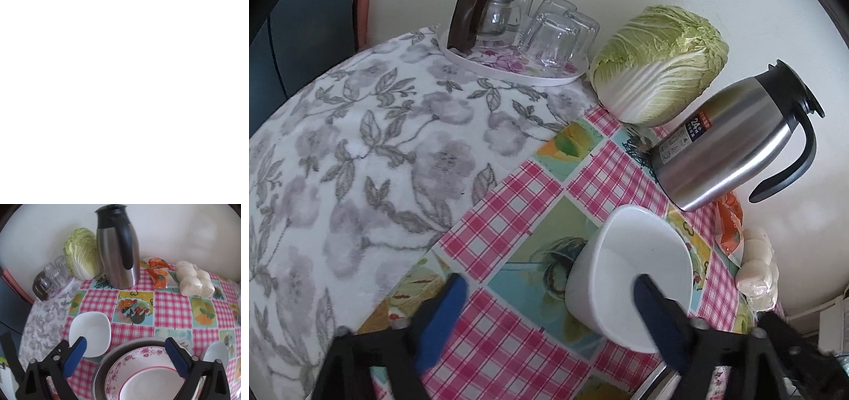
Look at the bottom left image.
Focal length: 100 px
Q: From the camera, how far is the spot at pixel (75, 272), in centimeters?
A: Looks like 32.8 centimeters.
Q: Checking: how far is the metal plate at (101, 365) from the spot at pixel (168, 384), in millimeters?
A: I'd say 159 millimeters.
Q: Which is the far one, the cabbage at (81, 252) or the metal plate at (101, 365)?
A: The cabbage is further.
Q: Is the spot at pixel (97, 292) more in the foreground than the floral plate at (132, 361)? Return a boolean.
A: False
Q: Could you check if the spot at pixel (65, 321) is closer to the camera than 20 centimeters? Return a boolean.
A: False
